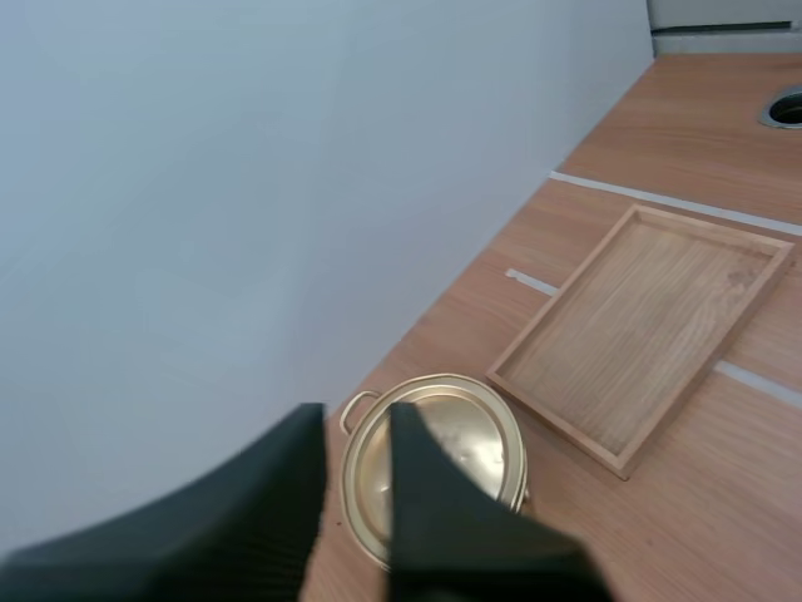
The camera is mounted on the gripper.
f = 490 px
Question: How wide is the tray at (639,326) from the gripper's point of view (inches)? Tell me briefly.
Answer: The real-world width of the tray at (639,326) is close to 6.5 inches.

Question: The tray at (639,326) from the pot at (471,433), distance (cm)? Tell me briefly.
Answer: The straight-line distance between the tray at (639,326) and the pot at (471,433) is 20.0 centimetres.

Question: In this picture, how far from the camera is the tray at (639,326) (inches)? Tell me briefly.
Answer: Measured from the camera, the tray at (639,326) is 18.5 inches away.

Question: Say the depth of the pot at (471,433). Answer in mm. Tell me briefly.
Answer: The pot at (471,433) lies at roughly 415 millimetres from the camera.

